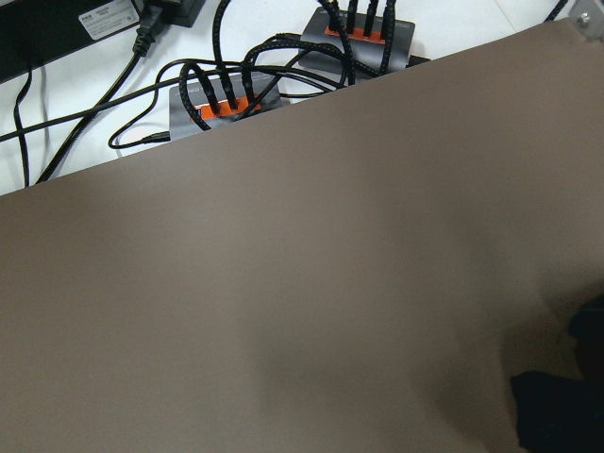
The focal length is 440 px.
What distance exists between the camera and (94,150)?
39.4 centimetres

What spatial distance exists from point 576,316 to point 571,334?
0.034 ft

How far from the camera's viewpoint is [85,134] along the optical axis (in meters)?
0.401

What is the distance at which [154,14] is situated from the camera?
42.1 cm

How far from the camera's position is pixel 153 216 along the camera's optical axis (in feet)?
0.945

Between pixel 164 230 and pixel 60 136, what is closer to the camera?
pixel 164 230

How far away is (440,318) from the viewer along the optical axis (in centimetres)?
24.9

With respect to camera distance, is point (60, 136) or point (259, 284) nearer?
point (259, 284)

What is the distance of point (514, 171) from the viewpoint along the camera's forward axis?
0.279 meters

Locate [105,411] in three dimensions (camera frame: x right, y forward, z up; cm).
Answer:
(-11.0, 24.5, -10.2)

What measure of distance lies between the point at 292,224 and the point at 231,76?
0.160 m

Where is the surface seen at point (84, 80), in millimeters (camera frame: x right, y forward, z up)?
(-211, 424, 144)

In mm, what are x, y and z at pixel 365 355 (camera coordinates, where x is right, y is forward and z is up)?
(35, 245, -70)

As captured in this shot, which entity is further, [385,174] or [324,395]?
[385,174]

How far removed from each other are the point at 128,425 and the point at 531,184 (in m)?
0.277

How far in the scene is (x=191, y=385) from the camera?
247 mm

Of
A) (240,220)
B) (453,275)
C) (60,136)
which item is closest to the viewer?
(453,275)

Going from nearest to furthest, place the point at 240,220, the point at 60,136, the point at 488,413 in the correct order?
the point at 488,413 → the point at 240,220 → the point at 60,136

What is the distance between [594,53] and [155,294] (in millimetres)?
336

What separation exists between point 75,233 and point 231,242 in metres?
0.105

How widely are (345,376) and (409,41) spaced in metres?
0.293

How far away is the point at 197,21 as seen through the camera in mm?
443

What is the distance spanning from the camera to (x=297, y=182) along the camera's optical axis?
0.948ft
